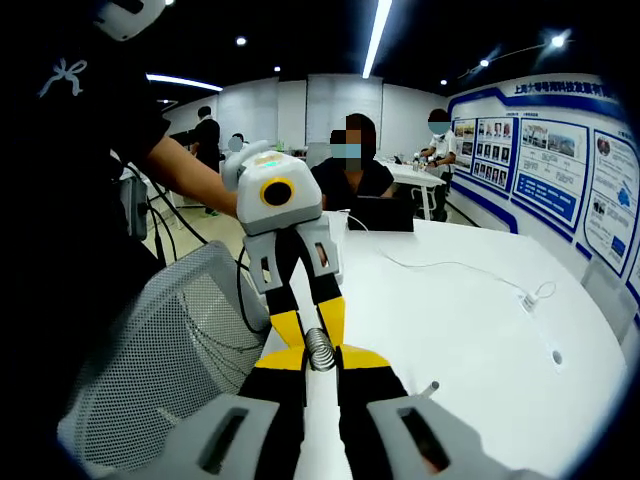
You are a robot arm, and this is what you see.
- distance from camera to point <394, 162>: 3.21 meters
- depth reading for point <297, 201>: 0.18 meters
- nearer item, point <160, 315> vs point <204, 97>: Point <160, 315>
